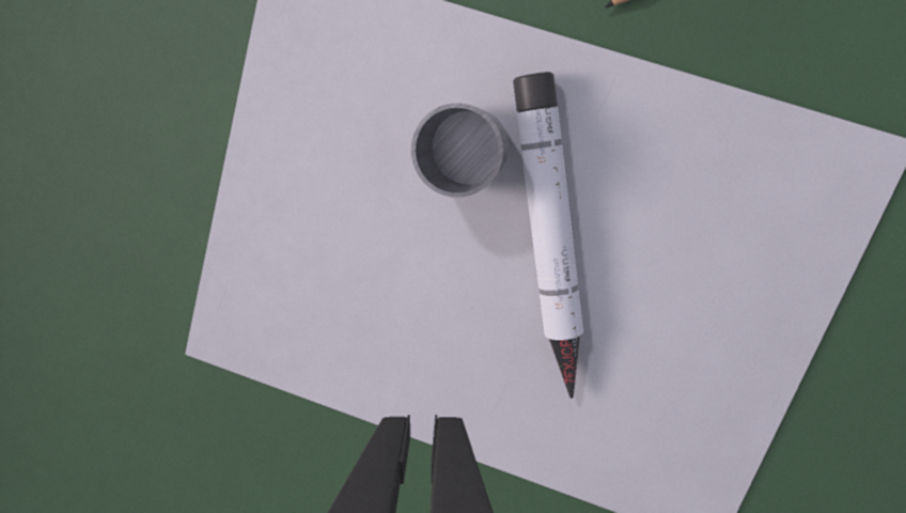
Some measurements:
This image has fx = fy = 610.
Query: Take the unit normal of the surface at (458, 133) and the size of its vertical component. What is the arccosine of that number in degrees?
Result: 0 degrees.
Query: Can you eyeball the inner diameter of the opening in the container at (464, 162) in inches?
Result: 1.3 inches.
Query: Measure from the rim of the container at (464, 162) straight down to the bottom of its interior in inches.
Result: 1.3 inches.
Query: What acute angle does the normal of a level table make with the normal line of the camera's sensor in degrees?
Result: 15 degrees.
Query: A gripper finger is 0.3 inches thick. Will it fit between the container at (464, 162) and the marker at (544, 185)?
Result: No.
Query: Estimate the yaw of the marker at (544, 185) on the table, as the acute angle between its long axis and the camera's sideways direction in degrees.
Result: 81 degrees.
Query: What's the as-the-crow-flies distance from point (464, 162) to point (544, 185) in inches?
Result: 1.5 inches.
